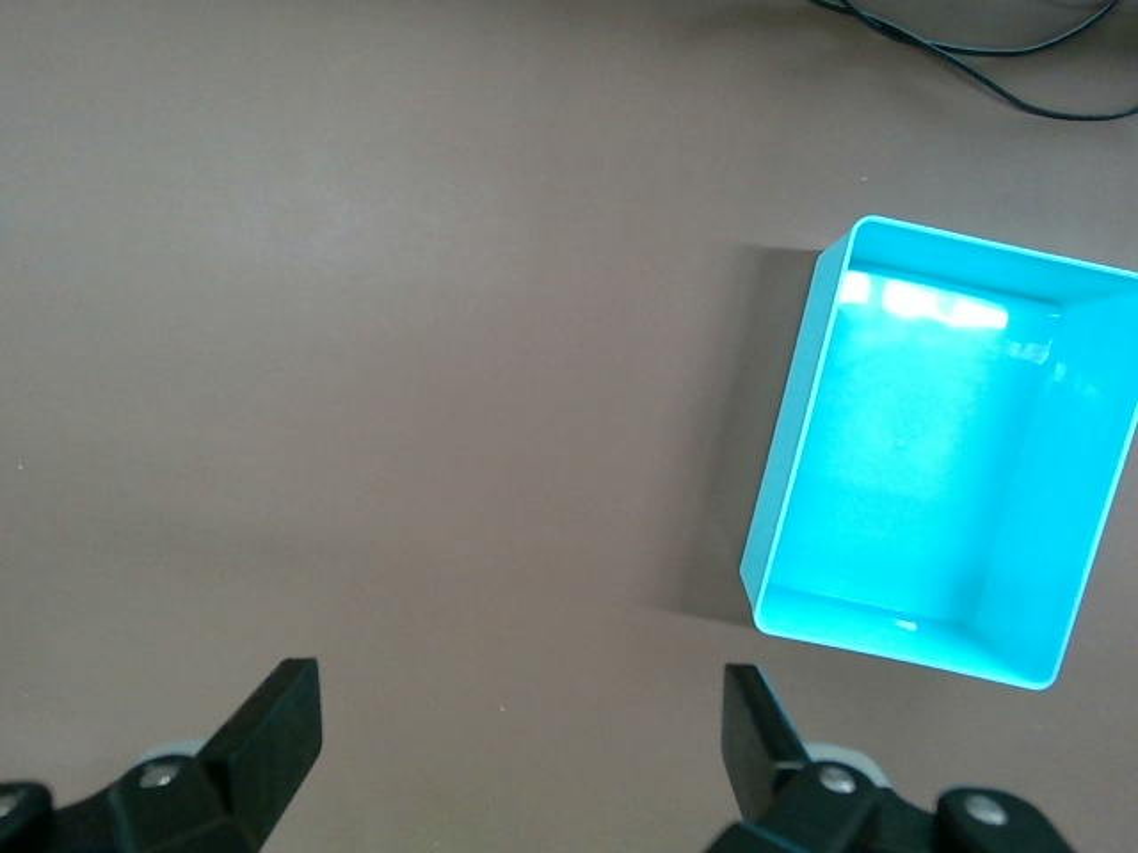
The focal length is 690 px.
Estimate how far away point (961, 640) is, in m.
0.58
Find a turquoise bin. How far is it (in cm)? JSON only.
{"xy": [953, 430], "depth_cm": 60.5}
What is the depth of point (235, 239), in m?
0.61
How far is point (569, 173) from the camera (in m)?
0.59
